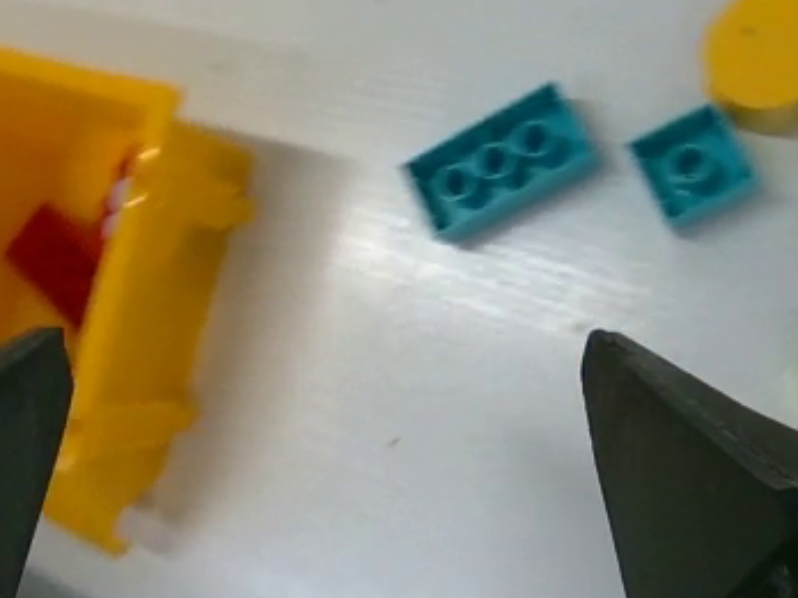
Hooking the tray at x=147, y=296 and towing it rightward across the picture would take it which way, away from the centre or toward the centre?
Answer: Toward the centre.
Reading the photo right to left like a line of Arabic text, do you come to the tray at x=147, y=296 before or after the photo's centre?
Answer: After.
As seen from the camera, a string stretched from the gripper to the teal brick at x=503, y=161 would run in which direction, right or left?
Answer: Right.
